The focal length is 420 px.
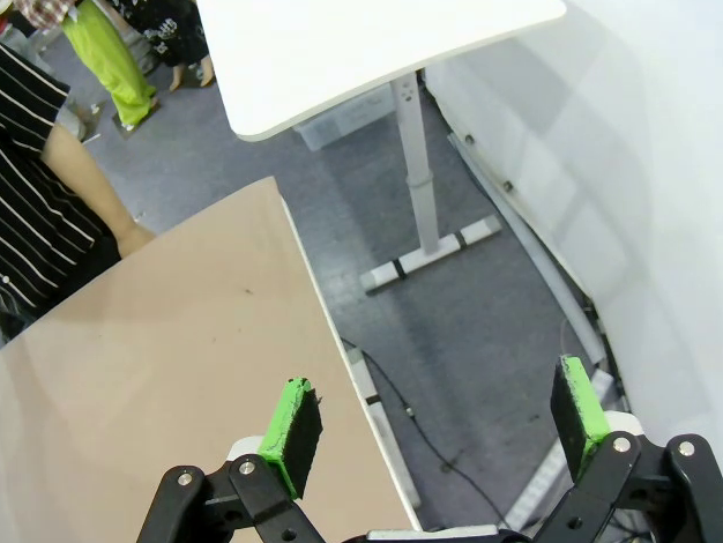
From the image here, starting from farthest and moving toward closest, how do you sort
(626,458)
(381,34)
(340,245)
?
1. (340,245)
2. (381,34)
3. (626,458)

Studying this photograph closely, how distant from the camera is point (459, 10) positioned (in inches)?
22.25

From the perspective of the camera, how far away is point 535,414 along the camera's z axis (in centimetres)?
118.0

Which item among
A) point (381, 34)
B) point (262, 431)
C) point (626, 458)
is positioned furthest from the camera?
point (381, 34)

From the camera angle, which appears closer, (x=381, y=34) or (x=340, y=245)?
(x=381, y=34)

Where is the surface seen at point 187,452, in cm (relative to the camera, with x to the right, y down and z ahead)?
(-16.8, 17.2, 35.3)

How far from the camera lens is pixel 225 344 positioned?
397mm

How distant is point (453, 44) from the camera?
1.723ft

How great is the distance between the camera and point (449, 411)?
1.214m

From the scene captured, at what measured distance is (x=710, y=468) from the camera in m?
0.058

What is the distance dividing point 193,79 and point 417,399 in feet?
6.556

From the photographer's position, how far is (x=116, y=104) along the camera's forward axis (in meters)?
1.929

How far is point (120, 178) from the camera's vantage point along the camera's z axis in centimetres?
176.6

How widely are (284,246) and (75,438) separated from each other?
1.066ft

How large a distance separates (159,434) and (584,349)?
128.7 cm

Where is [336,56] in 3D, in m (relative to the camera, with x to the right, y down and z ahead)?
(-0.036, -0.306, 0.542)

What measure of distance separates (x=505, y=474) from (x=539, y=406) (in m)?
0.241

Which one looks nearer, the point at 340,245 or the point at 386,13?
the point at 386,13

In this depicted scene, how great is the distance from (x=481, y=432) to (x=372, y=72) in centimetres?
106.1

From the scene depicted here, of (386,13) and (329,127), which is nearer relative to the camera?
(386,13)

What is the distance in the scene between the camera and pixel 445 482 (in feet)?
3.690

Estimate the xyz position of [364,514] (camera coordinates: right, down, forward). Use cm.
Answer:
(0.2, 20.7, 31.7)

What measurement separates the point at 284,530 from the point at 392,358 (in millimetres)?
1265
